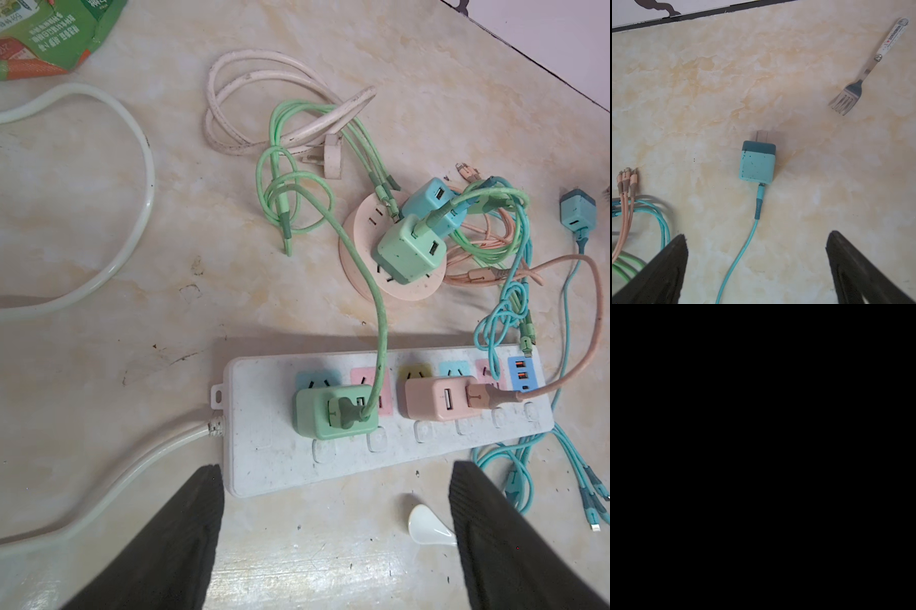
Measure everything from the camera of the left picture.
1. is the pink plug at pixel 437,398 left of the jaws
No
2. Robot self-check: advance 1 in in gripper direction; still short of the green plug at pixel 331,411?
Yes
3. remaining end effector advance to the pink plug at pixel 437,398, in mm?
108 mm ahead.
